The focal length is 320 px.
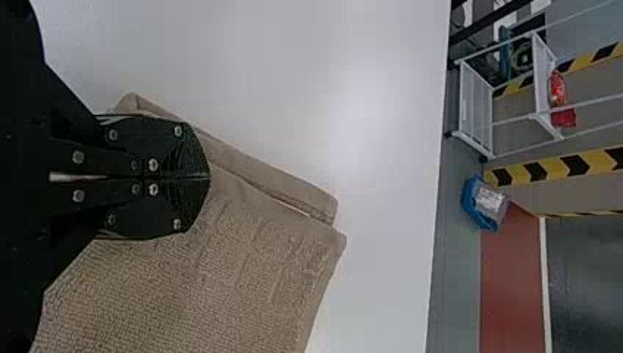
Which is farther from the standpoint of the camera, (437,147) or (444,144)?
(444,144)

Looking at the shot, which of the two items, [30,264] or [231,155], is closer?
[30,264]

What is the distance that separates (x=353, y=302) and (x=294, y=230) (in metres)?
0.10

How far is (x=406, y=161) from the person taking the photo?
1.289 ft

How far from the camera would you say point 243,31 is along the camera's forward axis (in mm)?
291

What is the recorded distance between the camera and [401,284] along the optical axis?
350mm

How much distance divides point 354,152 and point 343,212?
0.224 ft

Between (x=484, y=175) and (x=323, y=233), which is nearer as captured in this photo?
(x=323, y=233)

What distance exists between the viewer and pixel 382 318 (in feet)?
1.07

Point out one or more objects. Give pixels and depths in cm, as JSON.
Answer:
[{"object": "towel", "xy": [243, 249], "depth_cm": 24.4}]

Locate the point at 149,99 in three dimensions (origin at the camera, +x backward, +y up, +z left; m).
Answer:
(-0.233, 0.056, 0.123)

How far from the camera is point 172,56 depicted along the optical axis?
0.816 feet

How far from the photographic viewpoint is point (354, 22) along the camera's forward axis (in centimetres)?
38.4

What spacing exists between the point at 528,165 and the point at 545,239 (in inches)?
40.35

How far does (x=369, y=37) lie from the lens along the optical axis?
396 millimetres

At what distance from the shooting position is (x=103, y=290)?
19.4 centimetres

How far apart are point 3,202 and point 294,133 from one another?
22.9cm

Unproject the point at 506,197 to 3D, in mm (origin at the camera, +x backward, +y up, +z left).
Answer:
(-1909, -137, -1144)
